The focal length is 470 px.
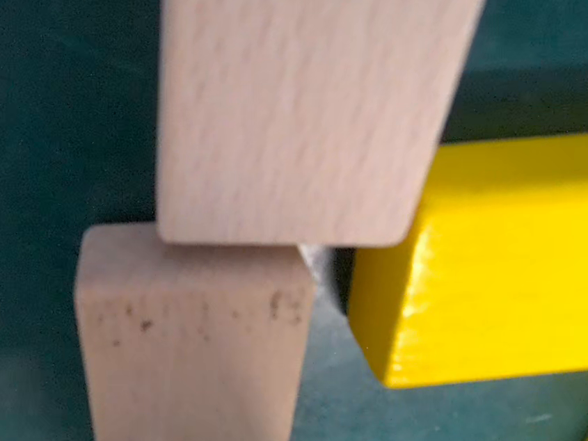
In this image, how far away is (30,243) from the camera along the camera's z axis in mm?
60

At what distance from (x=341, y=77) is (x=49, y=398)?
0.069 meters

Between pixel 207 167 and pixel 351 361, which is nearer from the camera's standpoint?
pixel 207 167

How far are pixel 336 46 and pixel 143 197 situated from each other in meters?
0.031

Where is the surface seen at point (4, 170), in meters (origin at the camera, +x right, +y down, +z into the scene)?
(-0.037, -0.006, 0.053)

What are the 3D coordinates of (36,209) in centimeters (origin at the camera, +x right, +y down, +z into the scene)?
(-3.5, -0.1, 5.7)

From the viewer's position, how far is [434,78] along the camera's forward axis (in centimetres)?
4.9

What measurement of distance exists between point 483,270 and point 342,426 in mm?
49

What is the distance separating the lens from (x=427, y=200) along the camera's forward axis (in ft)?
0.194

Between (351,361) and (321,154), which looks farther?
(351,361)

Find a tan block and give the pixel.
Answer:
(193,383)

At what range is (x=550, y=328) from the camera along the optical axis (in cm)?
7.3

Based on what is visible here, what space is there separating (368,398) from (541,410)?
37 millimetres

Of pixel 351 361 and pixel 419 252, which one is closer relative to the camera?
pixel 419 252

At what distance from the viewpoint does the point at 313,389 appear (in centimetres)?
9.1

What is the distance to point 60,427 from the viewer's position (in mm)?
80

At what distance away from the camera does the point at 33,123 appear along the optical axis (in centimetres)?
5.1

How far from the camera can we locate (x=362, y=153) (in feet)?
0.164
